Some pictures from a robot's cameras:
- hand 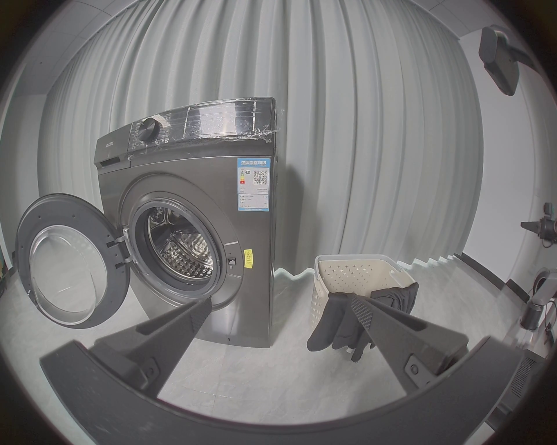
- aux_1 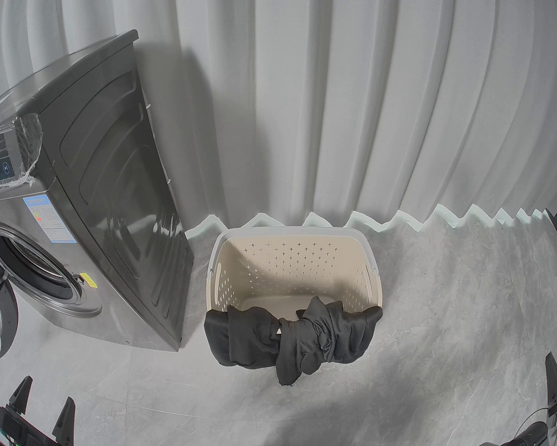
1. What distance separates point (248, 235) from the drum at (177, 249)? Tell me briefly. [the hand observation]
Going straight from point (248, 235) to the drum at (177, 249) covers 54 cm.
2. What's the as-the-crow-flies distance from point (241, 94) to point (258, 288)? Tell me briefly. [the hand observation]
Point (241, 94) and point (258, 288) sit about 93 cm from each other.
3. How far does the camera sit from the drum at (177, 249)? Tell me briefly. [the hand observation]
From where the picture was taken, the drum at (177, 249) is about 65 cm away.
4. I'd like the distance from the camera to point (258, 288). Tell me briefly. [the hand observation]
The estimated depth of point (258, 288) from the camera is 39 cm.
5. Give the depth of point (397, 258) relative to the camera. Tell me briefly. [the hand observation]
From the lens, point (397, 258) is about 99 cm away.
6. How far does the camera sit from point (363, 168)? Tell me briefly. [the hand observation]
Point (363, 168) is at a depth of 81 cm.
